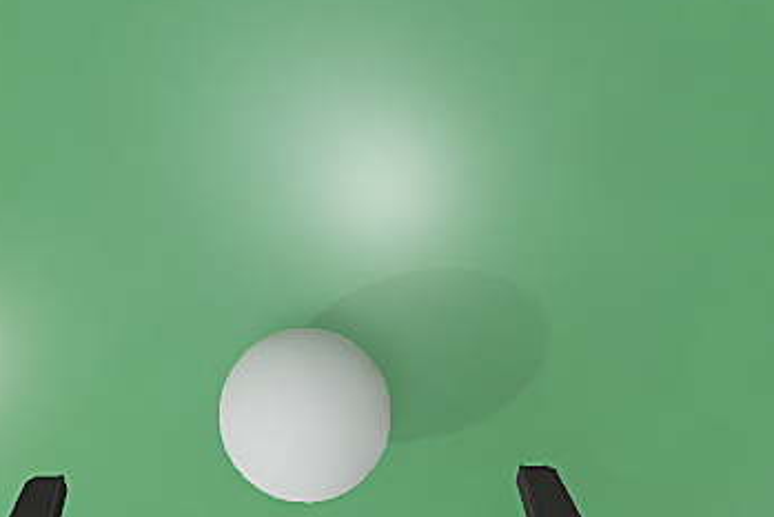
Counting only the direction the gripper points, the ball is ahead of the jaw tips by 0.109 metres.
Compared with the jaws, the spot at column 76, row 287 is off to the left.
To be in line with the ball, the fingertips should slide 0.005 metres right.
